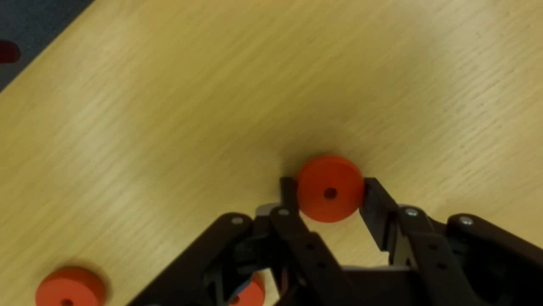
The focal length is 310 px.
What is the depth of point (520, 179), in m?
0.181
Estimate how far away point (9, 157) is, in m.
0.163
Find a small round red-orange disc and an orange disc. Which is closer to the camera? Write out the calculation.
Small round red-orange disc: at (251, 293), depth: about 18.6 cm
Orange disc: at (331, 179), depth: about 16.1 cm
Compare the depths: 16.1 < 18.6
Closer: orange disc
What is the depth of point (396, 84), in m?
0.161
